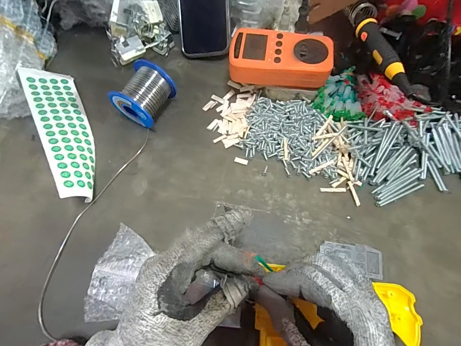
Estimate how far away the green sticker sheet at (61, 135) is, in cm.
32.0
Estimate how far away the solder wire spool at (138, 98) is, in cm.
33.0
